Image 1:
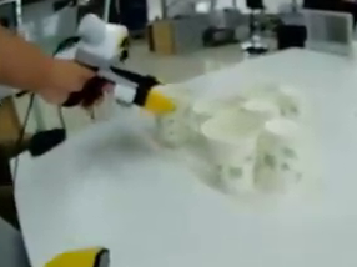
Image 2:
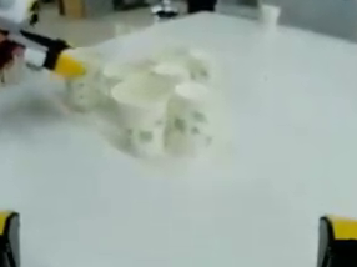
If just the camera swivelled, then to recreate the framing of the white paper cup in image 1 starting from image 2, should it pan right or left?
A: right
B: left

B

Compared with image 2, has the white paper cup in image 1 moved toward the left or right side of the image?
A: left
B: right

B

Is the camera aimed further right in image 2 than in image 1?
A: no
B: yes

B

